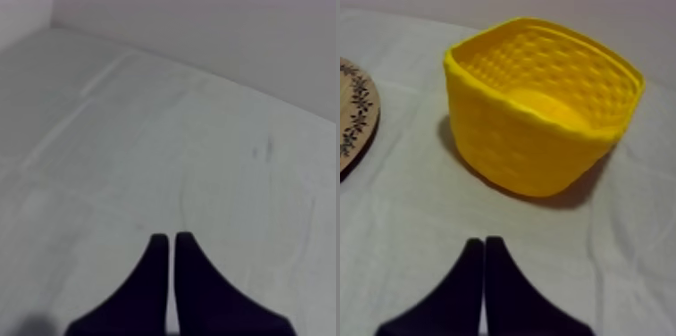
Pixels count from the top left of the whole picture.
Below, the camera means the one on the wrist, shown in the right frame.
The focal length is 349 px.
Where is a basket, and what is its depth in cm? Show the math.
Pixel: (529, 147)
Opposite edges: (444, 62), (612, 146)
Size in pixels = √((612 − 444)² + (146 − 62)²) = 188 px
Real size ≈ 16.1 cm
Distance = focal length × real size ÷ size in pixels = 349 × 16.1 ÷ 188 = 29.9 cm
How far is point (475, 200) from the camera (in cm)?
33.0
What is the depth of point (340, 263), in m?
0.253
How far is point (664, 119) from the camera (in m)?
0.523
